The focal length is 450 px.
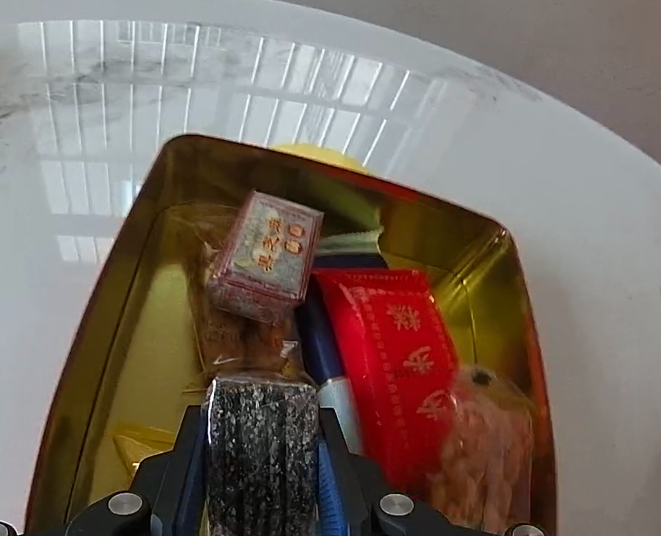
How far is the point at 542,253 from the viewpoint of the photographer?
0.31 metres

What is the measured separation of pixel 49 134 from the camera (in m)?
0.22

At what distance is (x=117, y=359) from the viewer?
152 mm

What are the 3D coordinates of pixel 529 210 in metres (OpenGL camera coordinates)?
(0.162, 0.048, -0.334)

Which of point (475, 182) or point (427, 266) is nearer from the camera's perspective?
point (427, 266)

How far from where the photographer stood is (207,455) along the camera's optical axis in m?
0.10

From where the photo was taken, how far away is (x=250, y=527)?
0.09m

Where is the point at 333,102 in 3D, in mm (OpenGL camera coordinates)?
(6, 127, -328)

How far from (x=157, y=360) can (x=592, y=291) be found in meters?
0.31

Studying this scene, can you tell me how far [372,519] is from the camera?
7.3 cm

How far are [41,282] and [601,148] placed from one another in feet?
2.09

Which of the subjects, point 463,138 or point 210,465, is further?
point 463,138

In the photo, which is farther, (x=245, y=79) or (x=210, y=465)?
(x=245, y=79)

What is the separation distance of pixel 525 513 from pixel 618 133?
1.67m

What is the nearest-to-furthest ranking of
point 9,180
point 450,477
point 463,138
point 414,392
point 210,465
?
point 210,465 < point 450,477 < point 414,392 < point 9,180 < point 463,138

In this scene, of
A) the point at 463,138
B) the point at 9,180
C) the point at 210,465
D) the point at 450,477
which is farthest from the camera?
the point at 463,138

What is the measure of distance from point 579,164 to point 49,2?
59.1 centimetres

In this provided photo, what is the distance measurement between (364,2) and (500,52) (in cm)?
41.2

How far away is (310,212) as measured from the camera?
18.3 centimetres

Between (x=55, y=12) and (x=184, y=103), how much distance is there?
0.712 ft

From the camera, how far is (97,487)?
12.8cm

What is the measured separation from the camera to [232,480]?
0.308 ft

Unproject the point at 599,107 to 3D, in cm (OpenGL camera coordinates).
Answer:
(92.8, 54.8, -124.0)
